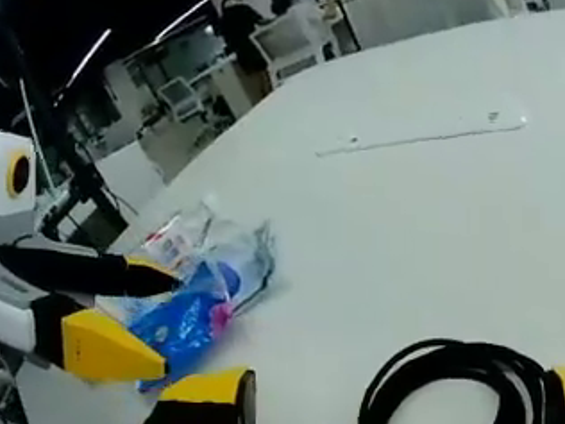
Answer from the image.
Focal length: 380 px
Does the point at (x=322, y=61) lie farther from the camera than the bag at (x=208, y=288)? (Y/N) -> Y
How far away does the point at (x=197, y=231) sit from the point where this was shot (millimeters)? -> 487 mm
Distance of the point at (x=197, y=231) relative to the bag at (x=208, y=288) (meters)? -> 0.150 m
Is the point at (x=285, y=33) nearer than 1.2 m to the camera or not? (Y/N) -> N
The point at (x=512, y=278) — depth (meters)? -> 0.217 m
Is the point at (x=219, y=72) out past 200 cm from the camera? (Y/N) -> Y
